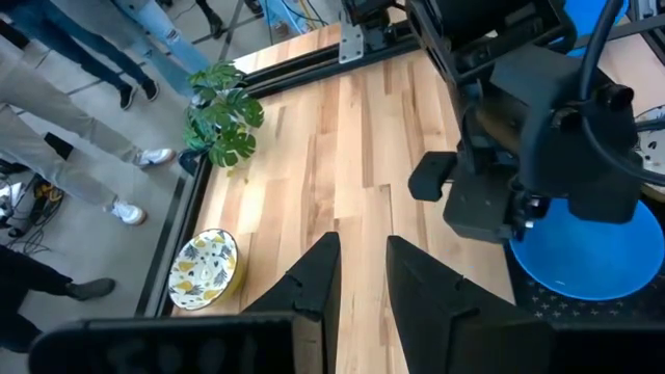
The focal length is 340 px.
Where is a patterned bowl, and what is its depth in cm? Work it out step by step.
Location: (206, 275)
Endpoints: (192, 239), (214, 300)
Size in the image = √((214 - 192)² + (300 - 239)²) = 65 px
Actual size ≈ 10.0 cm
Depth = focal length · actual size / size in the image = 340 · 10.0 / 65 = 52.3 cm
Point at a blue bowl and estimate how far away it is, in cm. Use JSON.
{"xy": [594, 260], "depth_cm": 33.5}
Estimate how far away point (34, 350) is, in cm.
3.6
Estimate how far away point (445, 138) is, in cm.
49.8
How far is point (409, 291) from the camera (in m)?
0.080
